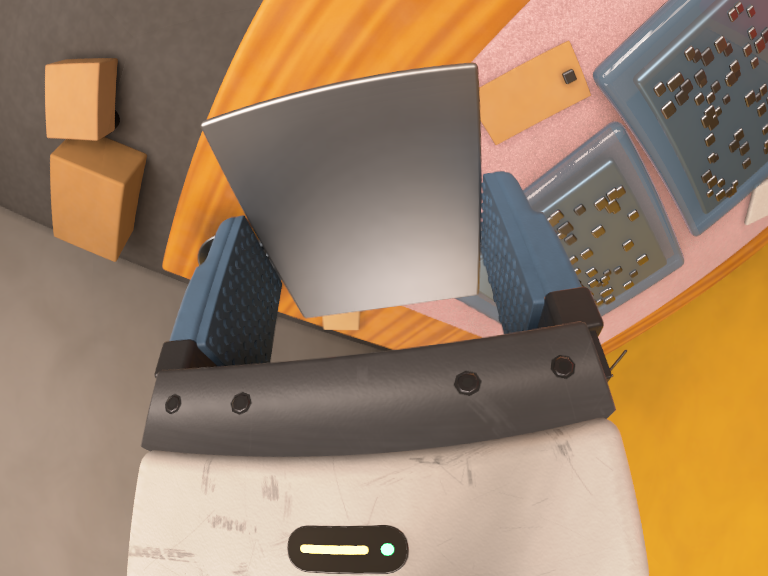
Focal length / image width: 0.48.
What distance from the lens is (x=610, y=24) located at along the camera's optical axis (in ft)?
1.062

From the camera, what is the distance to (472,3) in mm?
329

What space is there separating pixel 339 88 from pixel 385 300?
0.304 ft

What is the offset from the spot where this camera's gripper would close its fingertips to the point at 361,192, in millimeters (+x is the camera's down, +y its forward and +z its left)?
(-11, -15, 2)

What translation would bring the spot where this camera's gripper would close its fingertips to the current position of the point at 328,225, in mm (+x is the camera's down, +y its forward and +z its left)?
(-2, -5, 14)

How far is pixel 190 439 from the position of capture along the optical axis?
0.206 ft

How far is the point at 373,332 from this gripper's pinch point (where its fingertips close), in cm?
72.6

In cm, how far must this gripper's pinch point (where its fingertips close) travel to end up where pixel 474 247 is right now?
4.0

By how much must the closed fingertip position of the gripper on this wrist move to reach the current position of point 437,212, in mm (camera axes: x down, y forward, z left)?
(-6, -8, -23)

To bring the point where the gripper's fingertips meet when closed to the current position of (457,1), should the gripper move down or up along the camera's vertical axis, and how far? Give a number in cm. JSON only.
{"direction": "up", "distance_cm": 30.5}

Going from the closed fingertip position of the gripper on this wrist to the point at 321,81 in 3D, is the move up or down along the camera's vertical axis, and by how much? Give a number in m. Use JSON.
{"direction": "up", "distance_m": 0.235}

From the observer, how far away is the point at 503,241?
96 mm

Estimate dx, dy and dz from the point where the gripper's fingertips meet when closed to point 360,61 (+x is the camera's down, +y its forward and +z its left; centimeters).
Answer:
(-25.1, 25.7, 2.3)

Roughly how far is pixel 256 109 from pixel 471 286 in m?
0.108

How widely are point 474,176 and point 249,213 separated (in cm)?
7.5

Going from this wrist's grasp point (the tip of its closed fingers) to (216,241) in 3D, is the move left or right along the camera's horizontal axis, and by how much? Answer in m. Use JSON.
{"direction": "left", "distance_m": 0.049}

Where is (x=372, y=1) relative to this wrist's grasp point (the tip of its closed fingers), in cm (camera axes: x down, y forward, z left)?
(-30.0, 19.8, 0.8)

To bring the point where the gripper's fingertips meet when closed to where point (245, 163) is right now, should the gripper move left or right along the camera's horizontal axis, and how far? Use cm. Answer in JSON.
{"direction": "left", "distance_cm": 3.7}

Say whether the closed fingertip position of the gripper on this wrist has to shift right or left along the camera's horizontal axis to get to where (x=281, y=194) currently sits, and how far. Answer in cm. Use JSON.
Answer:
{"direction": "left", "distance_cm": 2.8}

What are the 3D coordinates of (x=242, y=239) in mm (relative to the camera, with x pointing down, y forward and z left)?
(-16, 116, 47)
